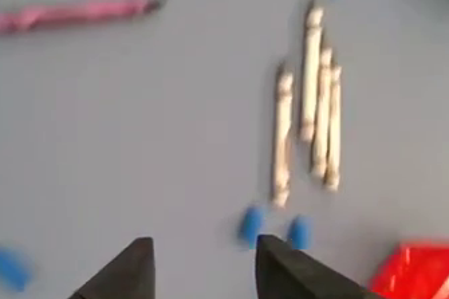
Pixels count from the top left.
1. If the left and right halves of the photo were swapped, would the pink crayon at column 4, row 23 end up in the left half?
no
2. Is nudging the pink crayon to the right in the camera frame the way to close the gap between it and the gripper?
yes
